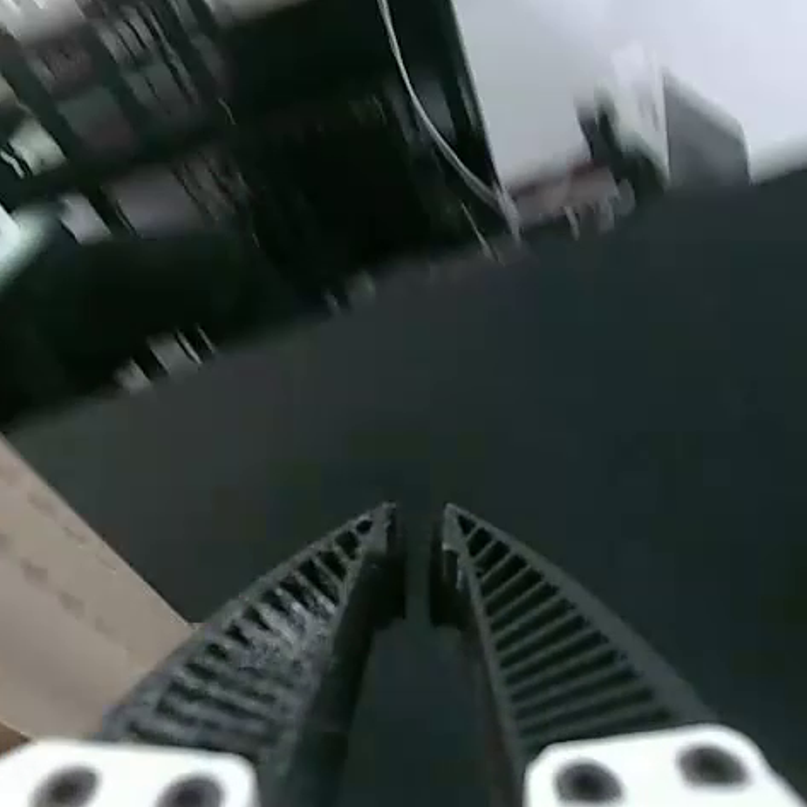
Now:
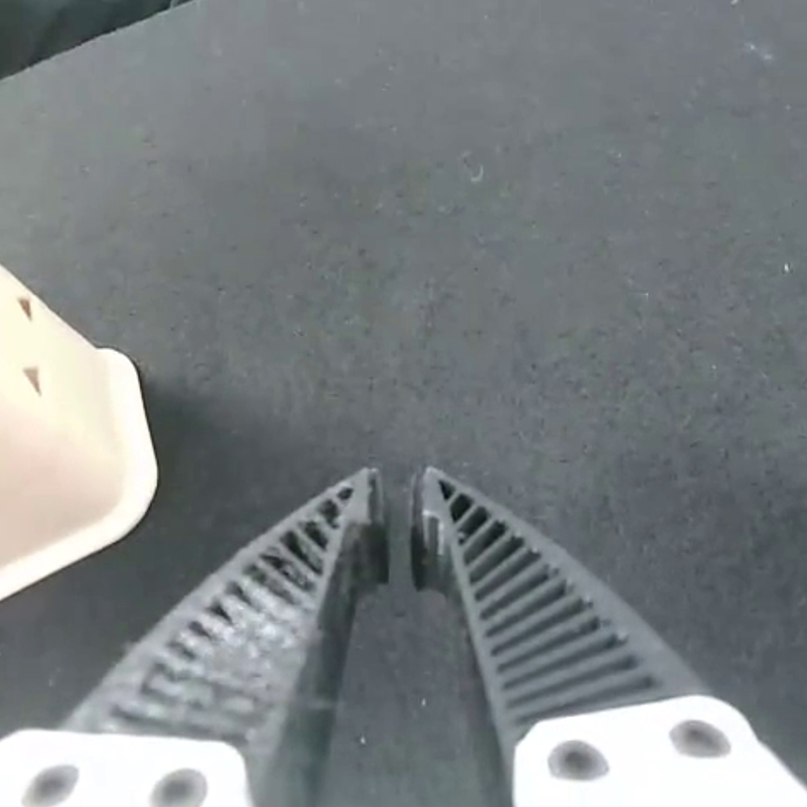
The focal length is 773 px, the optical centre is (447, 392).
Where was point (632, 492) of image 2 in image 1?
hidden
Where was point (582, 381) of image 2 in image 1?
hidden
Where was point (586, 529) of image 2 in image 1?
hidden
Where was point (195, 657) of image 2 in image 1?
on the gripper
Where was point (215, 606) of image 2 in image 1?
on the gripper
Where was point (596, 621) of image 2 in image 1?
on the gripper
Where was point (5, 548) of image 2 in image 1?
hidden
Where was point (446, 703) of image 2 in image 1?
out of view
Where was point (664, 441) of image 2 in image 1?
hidden
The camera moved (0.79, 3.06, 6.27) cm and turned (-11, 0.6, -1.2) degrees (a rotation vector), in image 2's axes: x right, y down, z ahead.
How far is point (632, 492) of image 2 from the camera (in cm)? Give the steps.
Same point in image 1: hidden, so can't triangulate
Depth: about 18.0 cm
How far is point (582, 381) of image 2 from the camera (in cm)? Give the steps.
Same point in image 1: hidden, so can't triangulate
Depth: about 19.8 cm
